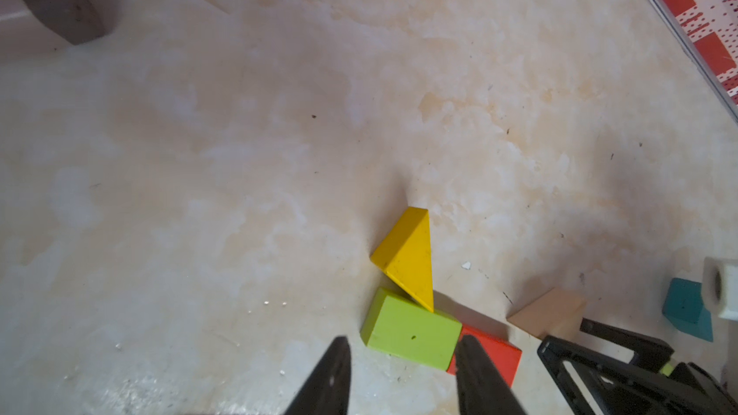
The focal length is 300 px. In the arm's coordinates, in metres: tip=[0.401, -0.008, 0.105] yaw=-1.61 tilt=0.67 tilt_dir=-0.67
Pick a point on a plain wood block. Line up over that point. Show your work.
Plain wood block: pixel (548, 317)
Where the gripper would land: (338, 283)
Error right in the picture ≈ 0.152 m
Error up in the picture ≈ -0.035 m
Picture right, in the arm's axes = (cos(yaw), sin(yaw)) = (cos(-1.61), sin(-1.61)) = (-0.039, -0.999)
Picture up, in the arm's axes = (-sin(yaw), cos(yaw)) = (0.999, -0.039)
Move = error right × picture right + error up × picture up = 0.152 × (-0.039, -0.999) + (-0.035) × (0.999, -0.039) = (-0.041, -0.150) m
Target = tip + move = (0.401, -0.008) + (-0.041, -0.150) = (0.360, -0.158) m
Length of the move = √((-0.041)² + (-0.150)²) = 0.156 m
Lined up before the move (within 0.02 m)? 0.156 ≥ 0.02, so no
